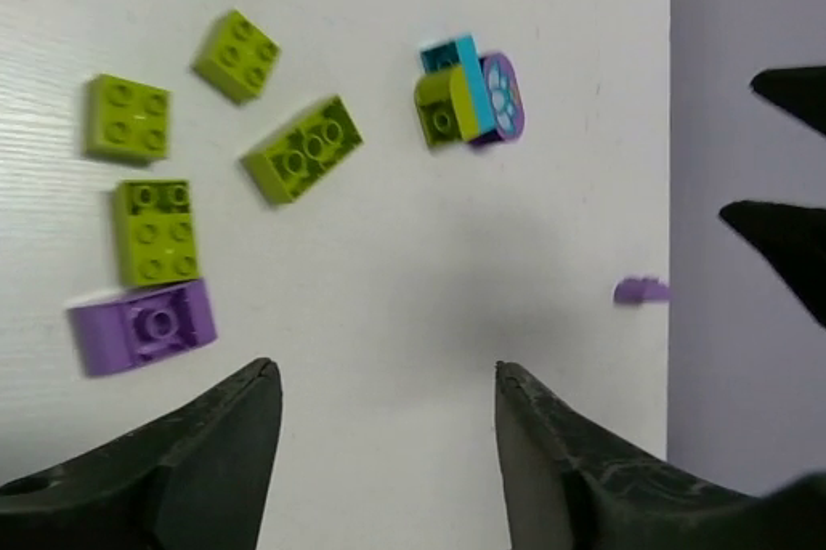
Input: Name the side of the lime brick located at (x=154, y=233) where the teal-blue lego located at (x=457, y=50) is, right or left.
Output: right
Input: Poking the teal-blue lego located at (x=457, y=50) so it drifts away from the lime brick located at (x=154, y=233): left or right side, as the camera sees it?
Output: left
